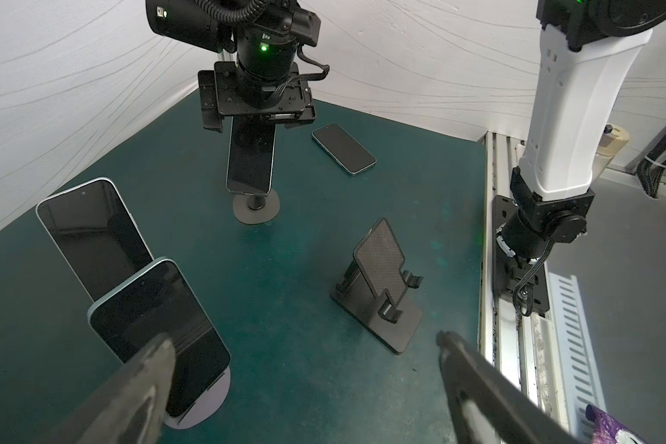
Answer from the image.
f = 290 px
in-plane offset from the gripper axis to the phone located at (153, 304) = left: 5.0 inches, down: 4.1 inches
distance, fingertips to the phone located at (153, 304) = 7.9 inches
